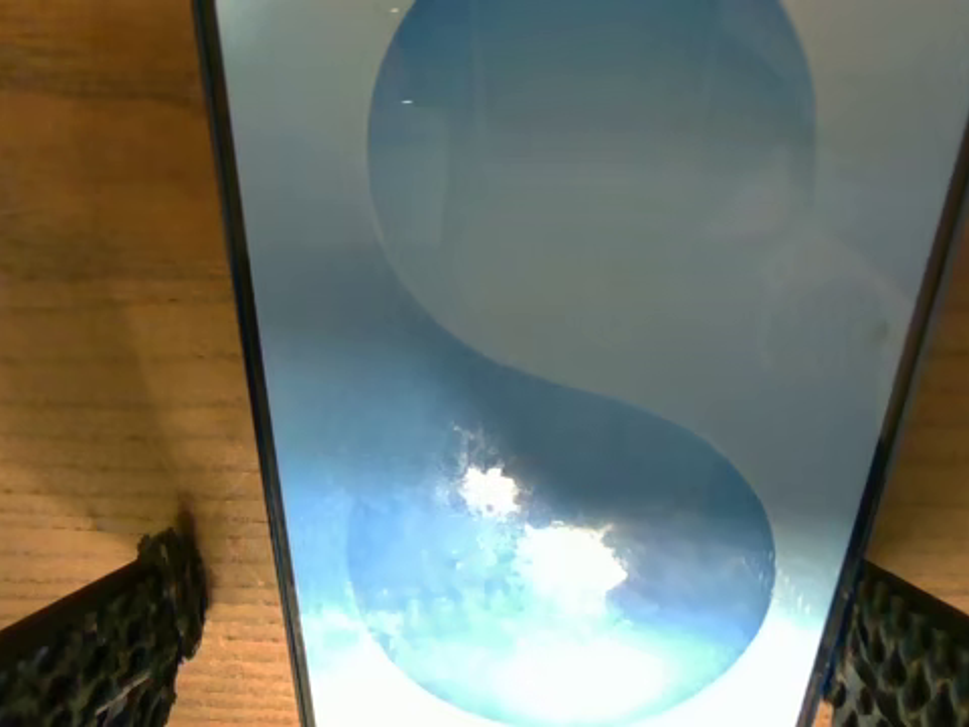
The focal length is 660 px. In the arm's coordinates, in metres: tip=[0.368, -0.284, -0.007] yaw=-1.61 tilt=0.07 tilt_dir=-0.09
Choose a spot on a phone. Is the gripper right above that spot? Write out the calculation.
Phone: pixel (560, 303)
Spot straight below the gripper: (498, 596)
Gap right in the image ≈ 0.006 m
Gap up in the image ≈ 0.045 m
Image right, in the arm's axes = (cos(yaw), sin(yaw)) = (cos(-1.61), sin(-1.61)) = (-0.039, -0.999)
Image up, in the arm's axes = (-sin(yaw), cos(yaw)) = (0.999, -0.039)
Move = gap right * image right + gap up * image up = 0.006 * (-0.039, -0.999) + 0.045 * (0.999, -0.039) = (0.045, -0.008) m
Target = tip + move = (0.368, -0.284) + (0.045, -0.008) = (0.413, -0.292) m
Distance to move = sqrt(0.045^2 + (-0.008)^2) = 0.046 m
Lined up (within 0.02 m)? 0.046 >= 0.02, so no
